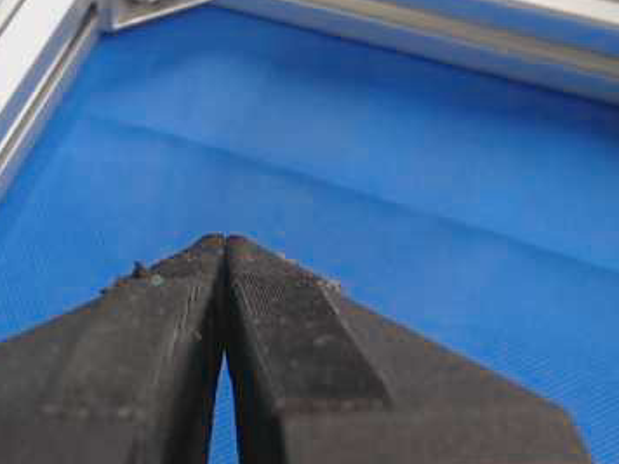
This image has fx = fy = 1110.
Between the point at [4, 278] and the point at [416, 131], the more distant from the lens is the point at [416, 131].
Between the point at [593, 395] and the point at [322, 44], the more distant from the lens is the point at [322, 44].
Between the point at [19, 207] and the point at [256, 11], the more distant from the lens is the point at [256, 11].
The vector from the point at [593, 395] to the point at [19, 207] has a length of 0.154 m.
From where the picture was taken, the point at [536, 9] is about 0.328 m away.
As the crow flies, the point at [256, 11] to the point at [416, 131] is 0.068 m.
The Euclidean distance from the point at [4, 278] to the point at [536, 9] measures 0.170 m.
